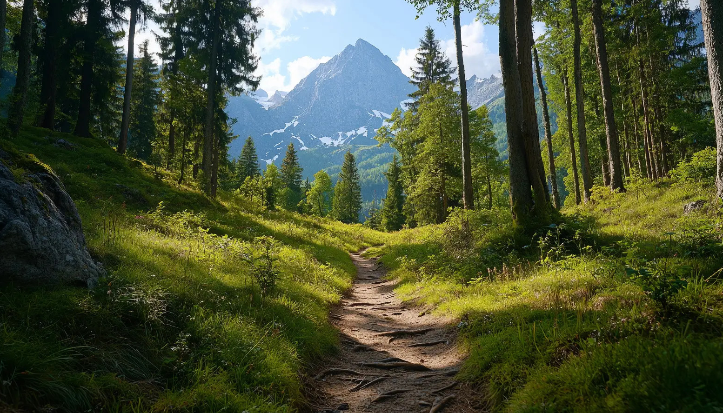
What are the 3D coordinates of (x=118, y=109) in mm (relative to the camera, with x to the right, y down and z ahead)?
(-22854, -9173, 28861)

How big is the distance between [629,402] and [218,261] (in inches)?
254

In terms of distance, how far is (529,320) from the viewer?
4.09 m

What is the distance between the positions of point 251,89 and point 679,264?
76.8ft

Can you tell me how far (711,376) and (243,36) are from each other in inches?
962

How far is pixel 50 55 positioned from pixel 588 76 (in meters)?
35.0

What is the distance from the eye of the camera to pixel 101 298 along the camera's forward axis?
3.29 m

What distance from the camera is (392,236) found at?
26.8 m

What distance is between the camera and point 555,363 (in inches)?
116

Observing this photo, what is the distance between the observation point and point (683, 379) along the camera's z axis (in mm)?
1909

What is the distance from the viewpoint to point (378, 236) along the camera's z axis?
29.8 meters

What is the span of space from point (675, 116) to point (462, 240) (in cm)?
1858

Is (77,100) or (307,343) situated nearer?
(307,343)

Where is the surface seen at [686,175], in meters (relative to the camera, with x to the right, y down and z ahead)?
(12.35, -1.18, 11.87)

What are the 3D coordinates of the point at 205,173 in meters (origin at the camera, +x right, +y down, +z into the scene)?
(-9.45, -2.03, 18.71)

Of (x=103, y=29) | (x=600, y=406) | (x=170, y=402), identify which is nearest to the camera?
(x=600, y=406)

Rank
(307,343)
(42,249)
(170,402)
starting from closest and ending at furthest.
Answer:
(170,402), (42,249), (307,343)

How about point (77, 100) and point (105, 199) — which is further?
point (77, 100)

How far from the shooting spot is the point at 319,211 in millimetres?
59603

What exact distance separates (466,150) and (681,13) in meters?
18.4

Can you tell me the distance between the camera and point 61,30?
17399 millimetres

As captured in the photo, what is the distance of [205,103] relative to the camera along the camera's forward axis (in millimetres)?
20642

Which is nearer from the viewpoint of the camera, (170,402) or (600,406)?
(600,406)
